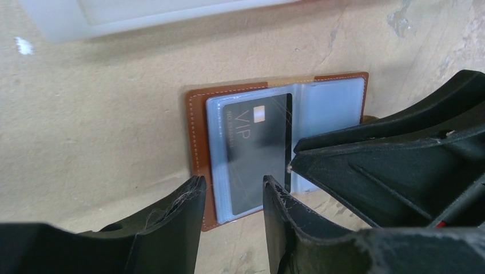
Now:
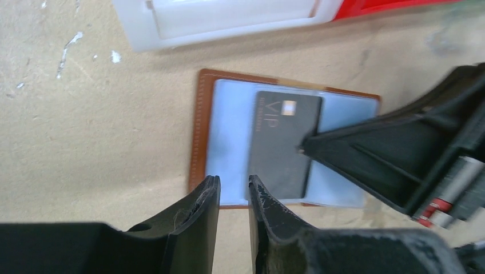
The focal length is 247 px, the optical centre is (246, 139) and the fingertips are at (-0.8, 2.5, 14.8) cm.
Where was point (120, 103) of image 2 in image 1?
[43, 109]
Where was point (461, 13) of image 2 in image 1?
out of view
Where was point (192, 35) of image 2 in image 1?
[135, 19]
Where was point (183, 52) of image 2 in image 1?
[124, 38]
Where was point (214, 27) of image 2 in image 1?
[165, 8]
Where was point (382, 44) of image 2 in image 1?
[350, 23]
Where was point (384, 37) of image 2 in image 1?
[351, 16]
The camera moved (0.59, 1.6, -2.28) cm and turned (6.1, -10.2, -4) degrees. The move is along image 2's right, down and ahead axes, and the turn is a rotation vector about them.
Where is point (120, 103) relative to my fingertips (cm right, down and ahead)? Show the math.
In image 1: (43, 109)
Lens distortion: small
Without the rotation = (43, 109) rotated by (-6.1, 10.2, 4) degrees = (111, 126)
Shift in y = 126 − 103 = 23 px
Pixels from centre = 126 − 139 = -13 px
Depth = (focal length × move down − pixels from centre × move ahead) / shift = (247 × 1.6 − (-13) × (-2.28)) / 23 = (395.2 − 29.64) / 23 = 365.56 / 23 = 15.9 cm
Right of the camera = (x − centre x) × depth / focal length = (120 − 246) × 15.9 / 247 = -8.1 cm
Down from the camera = (y − centre y) × depth / focal length = (103 − 139) × 15.9 / 247 = -2.3 cm
From the fingertips = (right, down, depth) − fingertips = (-8.1, -2.3, 15.9) − (-0.8, 2.5, 14.8) = (-7.3, -4.8, 1.1) cm
Between the fingers? no
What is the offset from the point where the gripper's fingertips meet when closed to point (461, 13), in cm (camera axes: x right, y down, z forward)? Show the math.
In image 1: out of view, so can't triangulate
Estimated depth ≈ 22.3 cm
Right of the camera ≈ 19.7 cm
Down from the camera ≈ -11.5 cm
From the fingertips = (right, down, depth) − fingertips = (19.7, -11.5, 22.3) − (-0.8, 2.5, 14.8) = (20.5, -14.0, 7.5) cm
Between the fingers? no
